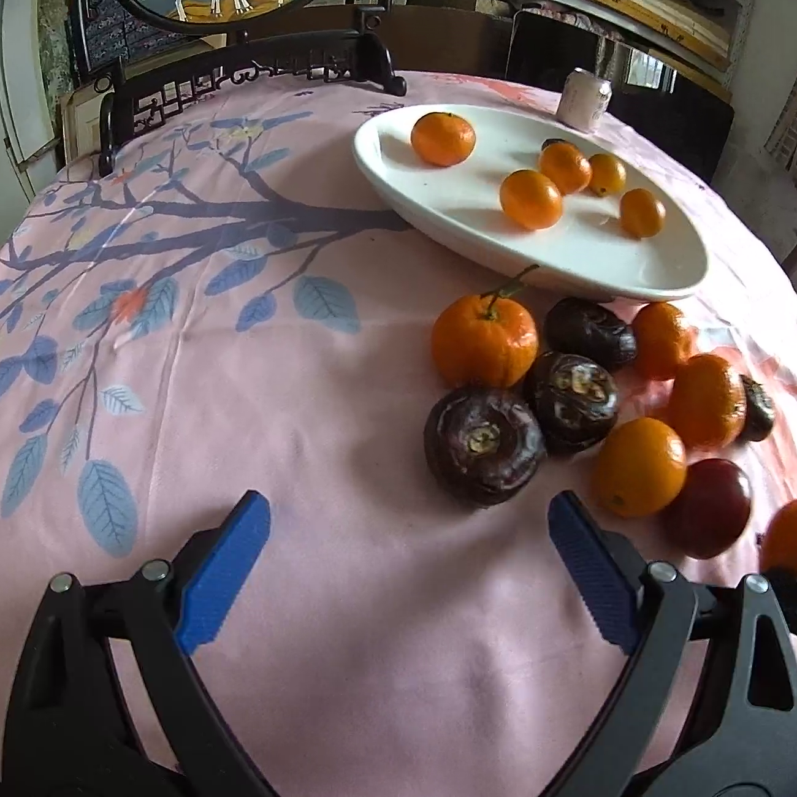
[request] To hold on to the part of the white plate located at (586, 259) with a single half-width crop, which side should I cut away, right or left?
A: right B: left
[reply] B
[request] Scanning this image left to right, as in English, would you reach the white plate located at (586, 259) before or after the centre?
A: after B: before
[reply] A
